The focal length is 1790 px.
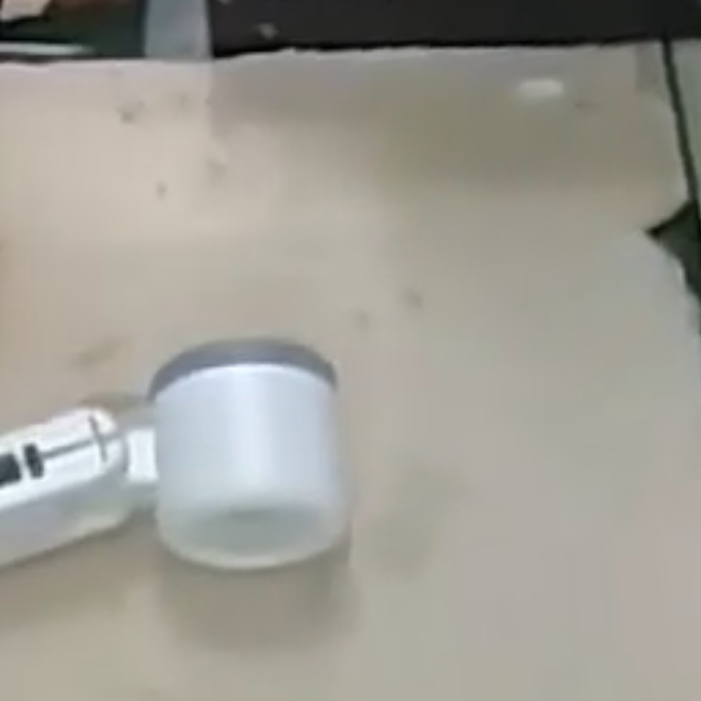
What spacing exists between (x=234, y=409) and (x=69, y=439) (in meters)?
0.051

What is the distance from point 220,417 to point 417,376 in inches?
3.73

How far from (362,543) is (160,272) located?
0.118 meters

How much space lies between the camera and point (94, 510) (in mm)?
546

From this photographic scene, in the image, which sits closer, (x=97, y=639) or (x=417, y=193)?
(x=97, y=639)

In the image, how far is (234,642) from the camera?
551 millimetres

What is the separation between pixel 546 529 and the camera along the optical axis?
0.566 meters

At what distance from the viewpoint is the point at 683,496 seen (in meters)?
0.570

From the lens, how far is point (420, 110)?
2.105 feet

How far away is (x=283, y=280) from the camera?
1.997ft

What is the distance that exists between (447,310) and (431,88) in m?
0.089

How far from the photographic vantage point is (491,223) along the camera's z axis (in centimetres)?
62.0

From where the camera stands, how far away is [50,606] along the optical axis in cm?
55.0

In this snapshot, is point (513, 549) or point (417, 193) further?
point (417, 193)

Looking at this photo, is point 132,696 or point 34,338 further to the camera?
point 34,338

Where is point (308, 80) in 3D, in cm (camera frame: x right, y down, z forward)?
(-1.5, -9.7, 64.5)

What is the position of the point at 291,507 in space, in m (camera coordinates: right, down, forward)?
(-0.017, 0.046, 0.528)

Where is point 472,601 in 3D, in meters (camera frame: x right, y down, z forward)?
(0.036, 0.075, 0.558)

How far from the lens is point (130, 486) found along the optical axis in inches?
20.96

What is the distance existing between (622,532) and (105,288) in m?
0.186

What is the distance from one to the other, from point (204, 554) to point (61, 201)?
142mm
